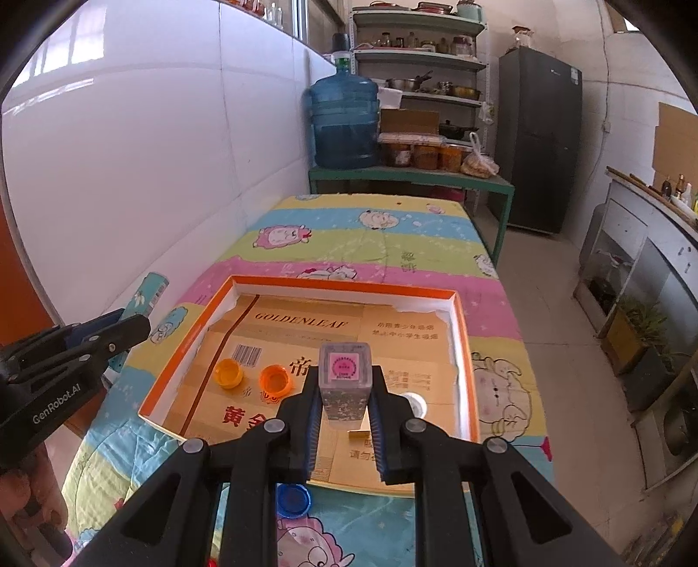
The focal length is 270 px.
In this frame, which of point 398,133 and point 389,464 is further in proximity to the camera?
point 398,133

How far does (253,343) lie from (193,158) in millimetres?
344

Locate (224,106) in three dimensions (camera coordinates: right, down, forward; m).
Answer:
(-0.247, -0.401, 0.389)

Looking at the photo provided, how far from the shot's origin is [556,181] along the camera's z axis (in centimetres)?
138.4

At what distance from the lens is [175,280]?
0.368 meters

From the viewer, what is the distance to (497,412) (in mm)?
213

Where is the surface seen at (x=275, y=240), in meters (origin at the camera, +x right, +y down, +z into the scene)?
(-0.138, -0.126, 0.500)

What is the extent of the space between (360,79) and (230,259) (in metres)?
0.831

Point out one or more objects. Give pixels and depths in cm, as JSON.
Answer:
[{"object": "pink label", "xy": [344, 366], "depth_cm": 10.2}, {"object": "box", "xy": [187, 344], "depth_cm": 26.5}, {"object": "blue cap", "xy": [293, 499], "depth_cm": 16.4}]

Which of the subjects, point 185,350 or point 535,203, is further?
point 535,203

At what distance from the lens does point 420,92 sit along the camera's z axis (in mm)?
1414

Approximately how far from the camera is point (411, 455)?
0.068 m

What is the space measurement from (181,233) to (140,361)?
0.216m

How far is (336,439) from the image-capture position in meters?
0.208

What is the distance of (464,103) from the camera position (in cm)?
139.1

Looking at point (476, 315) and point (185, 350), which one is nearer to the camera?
point (185, 350)

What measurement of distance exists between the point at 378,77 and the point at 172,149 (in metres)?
2.091

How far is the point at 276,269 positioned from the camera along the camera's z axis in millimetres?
415
